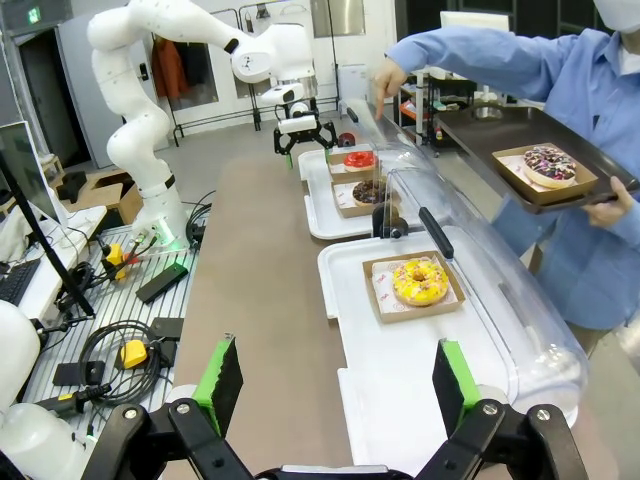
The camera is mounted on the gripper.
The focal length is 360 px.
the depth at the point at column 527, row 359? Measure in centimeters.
28.8 cm
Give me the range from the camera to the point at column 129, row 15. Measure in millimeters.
642 mm
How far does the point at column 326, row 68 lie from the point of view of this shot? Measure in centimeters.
377.0 cm
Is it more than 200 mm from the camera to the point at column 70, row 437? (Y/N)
Y
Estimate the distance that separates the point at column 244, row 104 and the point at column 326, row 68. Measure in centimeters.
101.8 cm
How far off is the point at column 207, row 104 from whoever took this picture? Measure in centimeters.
378.1 cm
